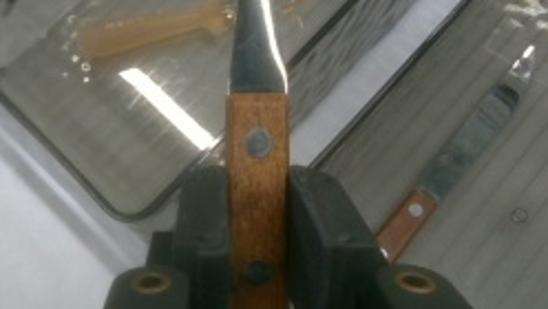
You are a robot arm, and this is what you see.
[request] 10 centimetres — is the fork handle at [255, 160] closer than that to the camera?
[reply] Yes.
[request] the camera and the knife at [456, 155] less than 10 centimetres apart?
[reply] No.
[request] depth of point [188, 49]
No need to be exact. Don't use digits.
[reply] Twenty-seven centimetres.
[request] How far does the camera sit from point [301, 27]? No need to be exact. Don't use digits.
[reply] Twenty-eight centimetres.
